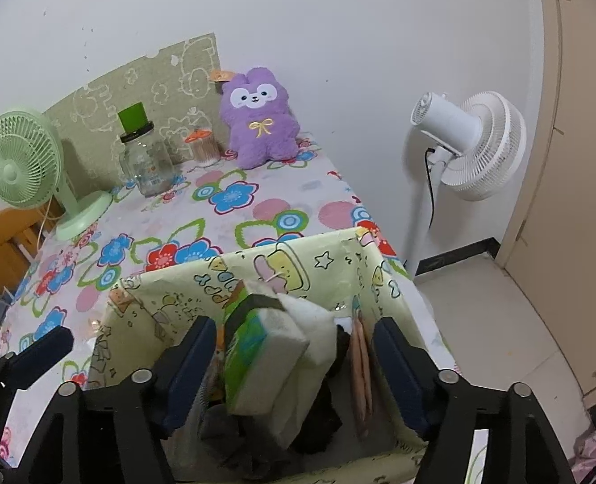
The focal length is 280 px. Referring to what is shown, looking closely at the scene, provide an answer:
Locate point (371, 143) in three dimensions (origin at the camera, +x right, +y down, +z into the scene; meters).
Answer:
(0.197, -0.264, 0.685)

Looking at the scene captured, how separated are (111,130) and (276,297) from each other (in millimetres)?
628

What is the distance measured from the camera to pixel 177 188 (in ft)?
1.64

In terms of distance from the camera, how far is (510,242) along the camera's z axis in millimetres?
980

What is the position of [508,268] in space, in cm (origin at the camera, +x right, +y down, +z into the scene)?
(100.8, 11.9, 102.8)

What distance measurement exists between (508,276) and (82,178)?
1693 mm

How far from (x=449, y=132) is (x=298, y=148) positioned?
13.23 inches

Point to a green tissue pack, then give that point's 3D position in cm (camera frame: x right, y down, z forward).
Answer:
(259,355), at (-1.7, 5.0, 11.4)

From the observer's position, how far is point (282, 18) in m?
0.45

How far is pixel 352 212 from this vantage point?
36.2cm

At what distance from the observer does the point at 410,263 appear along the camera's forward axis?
0.87 meters

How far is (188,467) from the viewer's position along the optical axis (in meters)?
0.12

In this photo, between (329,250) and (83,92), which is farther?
(83,92)

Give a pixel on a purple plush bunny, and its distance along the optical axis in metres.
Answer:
(261, 116), 0.469 metres

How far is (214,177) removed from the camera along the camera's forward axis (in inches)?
19.74

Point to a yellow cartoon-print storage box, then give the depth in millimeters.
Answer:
(296,258), 186 millimeters

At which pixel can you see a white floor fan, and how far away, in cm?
(470, 146), 50.8 cm

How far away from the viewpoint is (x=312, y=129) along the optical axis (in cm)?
63.1

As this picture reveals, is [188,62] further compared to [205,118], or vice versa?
[205,118]

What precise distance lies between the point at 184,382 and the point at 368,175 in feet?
2.47

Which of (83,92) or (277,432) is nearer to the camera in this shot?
(277,432)
